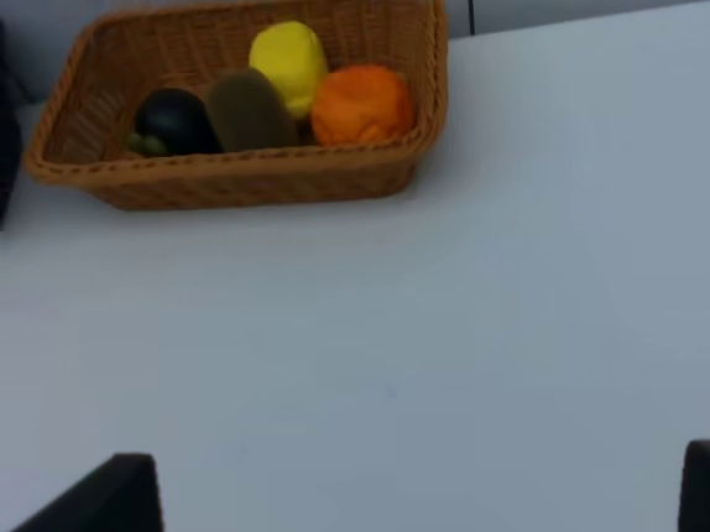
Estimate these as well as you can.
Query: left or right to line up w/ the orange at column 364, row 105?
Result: left
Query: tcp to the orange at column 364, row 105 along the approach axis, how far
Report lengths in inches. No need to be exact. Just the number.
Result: 16
